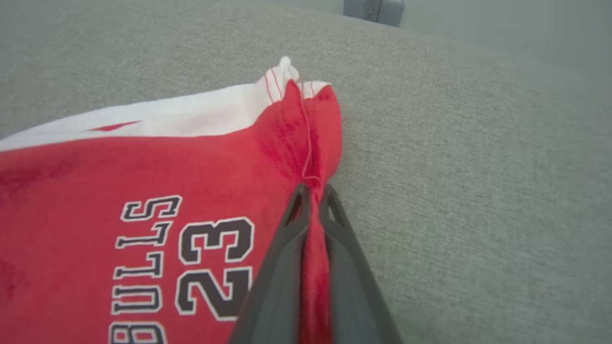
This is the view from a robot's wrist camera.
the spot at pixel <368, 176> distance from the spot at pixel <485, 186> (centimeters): 6.2
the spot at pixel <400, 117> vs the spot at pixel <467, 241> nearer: spot at pixel <467, 241>
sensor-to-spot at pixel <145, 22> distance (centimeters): 20.3
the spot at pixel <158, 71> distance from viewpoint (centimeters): 17.2
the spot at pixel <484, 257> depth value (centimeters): 11.4
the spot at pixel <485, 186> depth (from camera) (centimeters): 12.9
